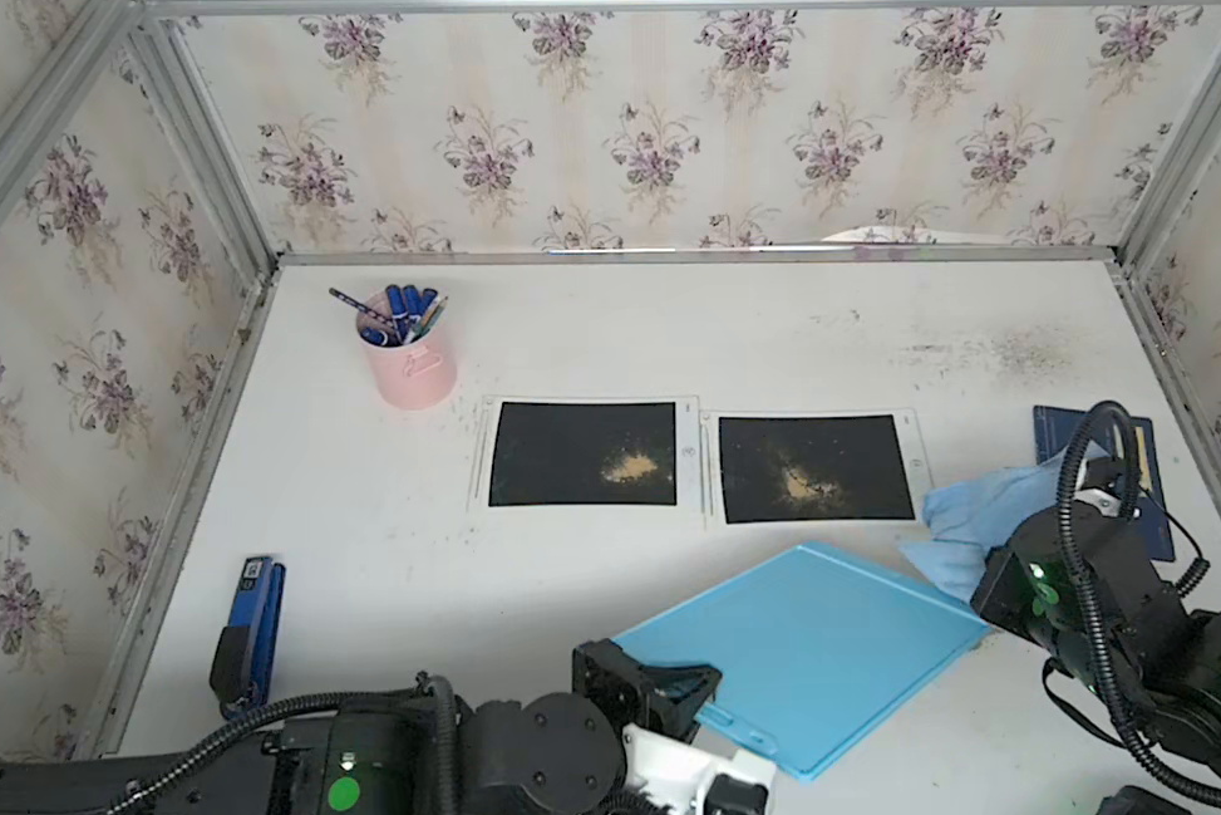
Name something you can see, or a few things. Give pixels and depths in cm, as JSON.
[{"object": "pink pen cup", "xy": [417, 373], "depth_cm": 101.9}]
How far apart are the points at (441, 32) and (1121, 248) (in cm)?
94.3
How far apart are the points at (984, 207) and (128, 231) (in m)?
1.048
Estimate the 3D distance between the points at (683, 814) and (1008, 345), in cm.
80.4
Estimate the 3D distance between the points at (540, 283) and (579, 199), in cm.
12.8
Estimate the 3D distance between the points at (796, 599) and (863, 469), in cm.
29.8
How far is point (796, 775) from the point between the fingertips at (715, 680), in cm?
10.7
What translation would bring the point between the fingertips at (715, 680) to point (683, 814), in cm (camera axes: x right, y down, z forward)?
-2.4, 2.7, -12.8
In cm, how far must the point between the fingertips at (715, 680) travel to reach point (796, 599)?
14.2
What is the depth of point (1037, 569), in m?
0.551
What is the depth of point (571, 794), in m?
0.438
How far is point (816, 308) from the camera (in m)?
1.187
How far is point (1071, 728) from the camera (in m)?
0.604
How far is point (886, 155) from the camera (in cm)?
118.4
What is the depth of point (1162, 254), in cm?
123.5
